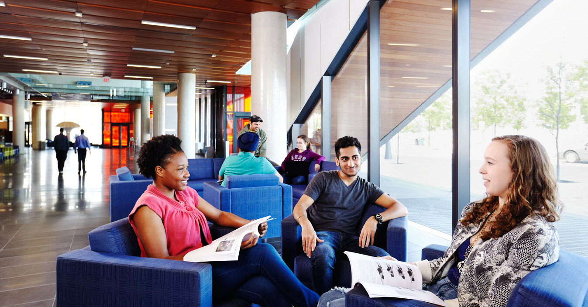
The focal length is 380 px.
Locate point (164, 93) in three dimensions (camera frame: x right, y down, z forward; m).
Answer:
(-5.99, -2.77, 17.64)

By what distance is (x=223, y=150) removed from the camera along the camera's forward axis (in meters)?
17.3

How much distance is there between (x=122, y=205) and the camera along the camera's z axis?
5.00m

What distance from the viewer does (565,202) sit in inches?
121

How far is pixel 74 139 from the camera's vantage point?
124ft

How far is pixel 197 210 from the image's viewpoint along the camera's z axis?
226cm

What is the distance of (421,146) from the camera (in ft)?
16.1

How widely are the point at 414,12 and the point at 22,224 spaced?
240 inches

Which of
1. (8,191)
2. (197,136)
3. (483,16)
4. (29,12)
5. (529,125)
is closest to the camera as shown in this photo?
(529,125)

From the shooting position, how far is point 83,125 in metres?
36.8

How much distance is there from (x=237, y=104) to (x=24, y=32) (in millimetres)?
9587

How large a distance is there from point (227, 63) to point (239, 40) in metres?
3.08

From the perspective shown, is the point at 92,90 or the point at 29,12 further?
the point at 92,90

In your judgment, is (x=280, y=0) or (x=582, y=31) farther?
(x=280, y=0)

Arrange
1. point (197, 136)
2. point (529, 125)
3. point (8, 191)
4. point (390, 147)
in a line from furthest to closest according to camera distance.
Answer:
point (197, 136) > point (8, 191) > point (390, 147) > point (529, 125)

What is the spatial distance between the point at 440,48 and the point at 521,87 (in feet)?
5.70

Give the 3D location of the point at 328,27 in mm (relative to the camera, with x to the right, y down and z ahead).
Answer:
(709, -2554, 7750)

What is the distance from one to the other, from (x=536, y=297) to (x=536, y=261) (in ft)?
0.66

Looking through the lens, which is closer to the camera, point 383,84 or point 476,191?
point 476,191

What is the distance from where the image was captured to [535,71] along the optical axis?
126 inches

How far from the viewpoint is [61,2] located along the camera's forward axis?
6273mm

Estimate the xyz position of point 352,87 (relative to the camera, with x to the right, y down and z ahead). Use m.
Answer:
(1.08, -1.21, 7.07)

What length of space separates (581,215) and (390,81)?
3214 millimetres
